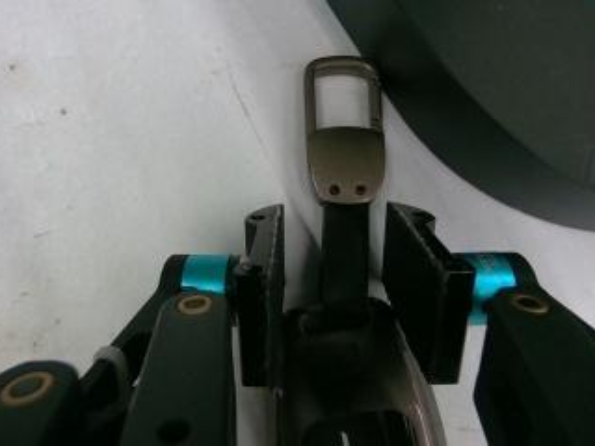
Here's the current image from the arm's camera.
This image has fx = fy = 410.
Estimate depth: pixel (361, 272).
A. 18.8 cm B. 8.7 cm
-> B
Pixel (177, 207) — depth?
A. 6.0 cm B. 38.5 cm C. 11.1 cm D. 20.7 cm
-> C
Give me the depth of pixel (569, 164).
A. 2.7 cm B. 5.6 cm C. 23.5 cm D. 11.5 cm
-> D
